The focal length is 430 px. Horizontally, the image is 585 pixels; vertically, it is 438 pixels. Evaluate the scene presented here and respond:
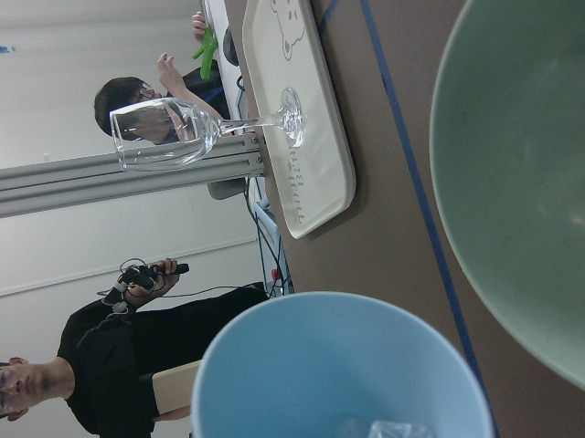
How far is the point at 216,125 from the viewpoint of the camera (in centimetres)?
46.4

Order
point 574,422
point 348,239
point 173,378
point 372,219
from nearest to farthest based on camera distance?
point 574,422, point 372,219, point 348,239, point 173,378

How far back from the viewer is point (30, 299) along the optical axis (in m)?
2.24

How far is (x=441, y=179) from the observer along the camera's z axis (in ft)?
0.57

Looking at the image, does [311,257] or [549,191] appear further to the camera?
[311,257]

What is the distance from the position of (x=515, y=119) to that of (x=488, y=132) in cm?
1.2

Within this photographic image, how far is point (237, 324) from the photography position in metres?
0.18

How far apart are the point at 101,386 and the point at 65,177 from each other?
28.46 inches

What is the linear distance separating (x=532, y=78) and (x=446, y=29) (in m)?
0.08

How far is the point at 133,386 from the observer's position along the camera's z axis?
1115 mm

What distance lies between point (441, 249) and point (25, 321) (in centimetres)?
249.4

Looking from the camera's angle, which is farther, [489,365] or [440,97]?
[489,365]

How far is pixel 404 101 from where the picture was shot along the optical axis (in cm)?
28.3

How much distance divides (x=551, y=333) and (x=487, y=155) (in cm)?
7.2

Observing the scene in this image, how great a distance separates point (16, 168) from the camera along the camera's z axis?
22.75 inches

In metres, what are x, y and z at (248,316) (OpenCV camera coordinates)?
(-0.019, 0.041, 0.184)

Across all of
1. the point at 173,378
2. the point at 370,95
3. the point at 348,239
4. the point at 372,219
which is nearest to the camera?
the point at 370,95

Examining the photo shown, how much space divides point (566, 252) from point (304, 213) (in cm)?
37.0

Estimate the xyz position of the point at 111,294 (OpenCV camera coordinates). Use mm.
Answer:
(-507, 203, 1184)

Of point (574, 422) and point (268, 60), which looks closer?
point (574, 422)

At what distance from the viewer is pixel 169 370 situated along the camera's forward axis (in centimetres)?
118.7

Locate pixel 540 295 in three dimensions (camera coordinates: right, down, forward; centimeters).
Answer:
(9.2, 2.7, 15.8)

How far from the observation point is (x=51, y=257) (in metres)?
2.31
